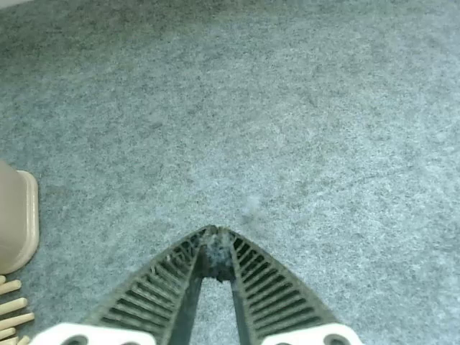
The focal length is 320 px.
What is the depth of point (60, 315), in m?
0.183
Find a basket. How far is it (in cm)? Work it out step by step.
Location: (15, 215)
Endpoints: (19, 170), (19, 268)
Span in the image = 268 - 170 = 98 px
Physical span: about 6.5 cm
Depth = focal length * physical span / span in the image = 320 * 6.5 / 98 = 21.2 cm
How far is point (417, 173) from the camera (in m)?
0.215
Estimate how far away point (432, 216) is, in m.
0.200
